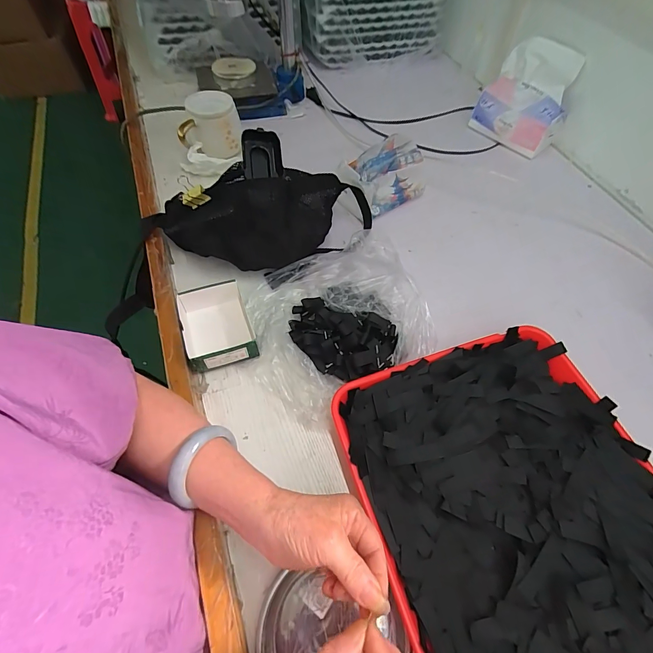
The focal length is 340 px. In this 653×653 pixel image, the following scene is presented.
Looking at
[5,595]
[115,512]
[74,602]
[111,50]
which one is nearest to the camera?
[5,595]

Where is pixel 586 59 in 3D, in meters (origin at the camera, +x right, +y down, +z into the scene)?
(0.461, -0.473, 0.598)

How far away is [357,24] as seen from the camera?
77.9cm

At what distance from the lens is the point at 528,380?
1.382 feet

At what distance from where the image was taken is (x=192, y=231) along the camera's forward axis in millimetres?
495

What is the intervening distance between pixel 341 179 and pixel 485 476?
45.5 centimetres

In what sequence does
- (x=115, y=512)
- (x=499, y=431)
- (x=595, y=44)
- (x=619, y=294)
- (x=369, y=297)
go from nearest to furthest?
(x=115, y=512)
(x=499, y=431)
(x=369, y=297)
(x=619, y=294)
(x=595, y=44)

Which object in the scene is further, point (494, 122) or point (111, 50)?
point (111, 50)

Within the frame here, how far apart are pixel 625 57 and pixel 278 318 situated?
70.0 cm

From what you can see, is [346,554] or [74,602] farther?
[346,554]

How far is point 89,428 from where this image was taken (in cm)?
27.3

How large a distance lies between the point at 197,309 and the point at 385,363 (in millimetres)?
269

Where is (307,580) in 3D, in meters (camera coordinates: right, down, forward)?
(-0.018, 0.243, 0.330)

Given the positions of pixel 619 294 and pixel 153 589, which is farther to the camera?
pixel 619 294

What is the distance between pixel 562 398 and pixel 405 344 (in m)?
0.195

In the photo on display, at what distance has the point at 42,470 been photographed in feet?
0.676

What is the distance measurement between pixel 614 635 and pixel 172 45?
1117 millimetres

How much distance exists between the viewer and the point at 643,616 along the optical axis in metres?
0.296

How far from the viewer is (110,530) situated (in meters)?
0.221

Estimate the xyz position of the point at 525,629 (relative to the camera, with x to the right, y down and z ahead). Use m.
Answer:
(0.173, 0.263, 0.294)

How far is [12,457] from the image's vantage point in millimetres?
196

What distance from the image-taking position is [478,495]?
347 mm

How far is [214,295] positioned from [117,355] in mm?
179
